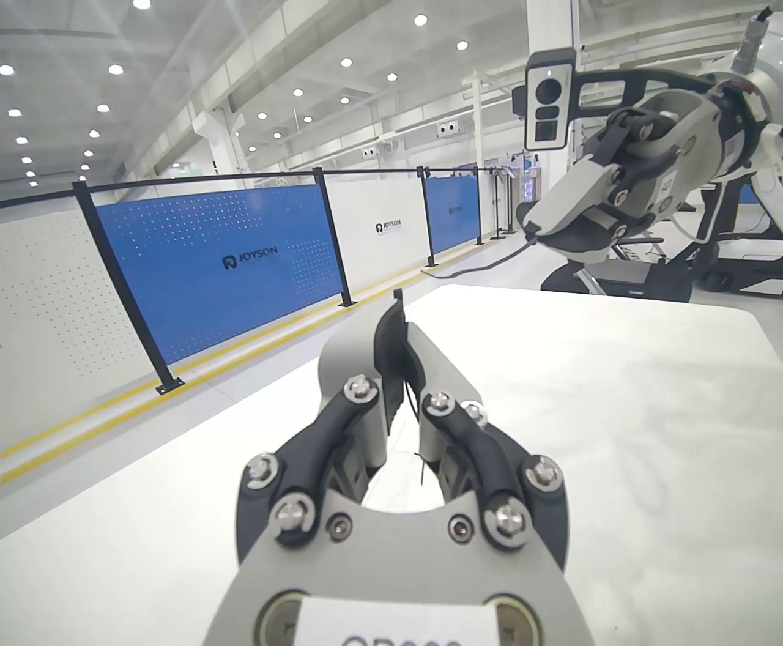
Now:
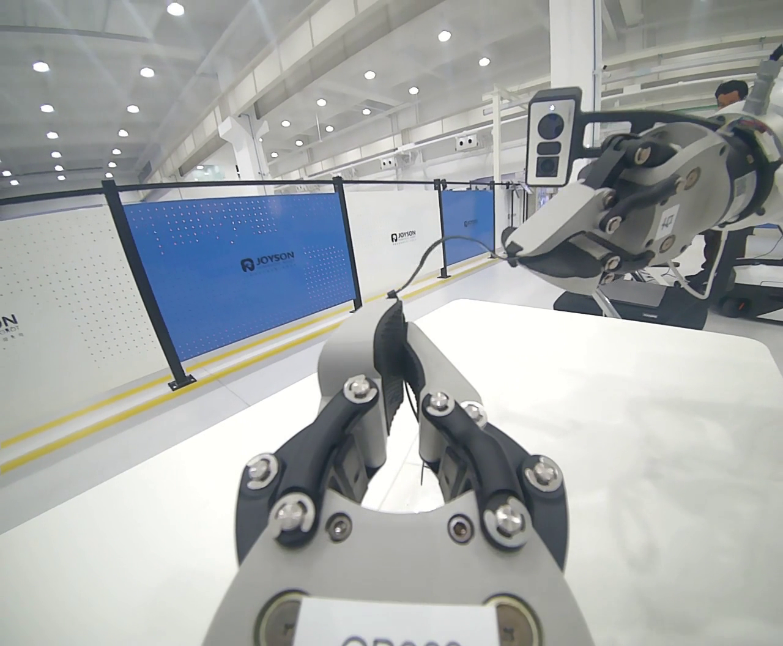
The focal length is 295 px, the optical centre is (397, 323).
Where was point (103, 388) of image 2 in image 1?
[88, 396]
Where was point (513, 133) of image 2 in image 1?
[494, 117]
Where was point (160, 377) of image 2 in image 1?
[147, 381]
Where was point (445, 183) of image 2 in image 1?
[428, 171]
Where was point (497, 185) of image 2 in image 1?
[480, 170]
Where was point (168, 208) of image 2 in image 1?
[143, 208]
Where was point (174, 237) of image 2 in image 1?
[152, 237]
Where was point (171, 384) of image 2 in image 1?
[159, 388]
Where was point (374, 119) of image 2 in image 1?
[353, 108]
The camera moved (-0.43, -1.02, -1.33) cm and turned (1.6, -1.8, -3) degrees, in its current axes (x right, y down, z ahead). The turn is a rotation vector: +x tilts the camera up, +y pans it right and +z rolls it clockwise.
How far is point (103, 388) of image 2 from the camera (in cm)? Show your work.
Match in image 1: (88, 396)
Lens distortion: too large to triangulate
Depth by eye ~ 150.2 cm
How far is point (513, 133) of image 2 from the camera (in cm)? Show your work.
Match in image 1: (494, 117)
Lens distortion: small
Without the rotation = (494, 117) rotated by (-1.6, 1.8, 3) degrees = (513, 132)
Shift in y = 132 - 133 = -1 px, too small to triangulate
Depth by eye ~ 482.1 cm
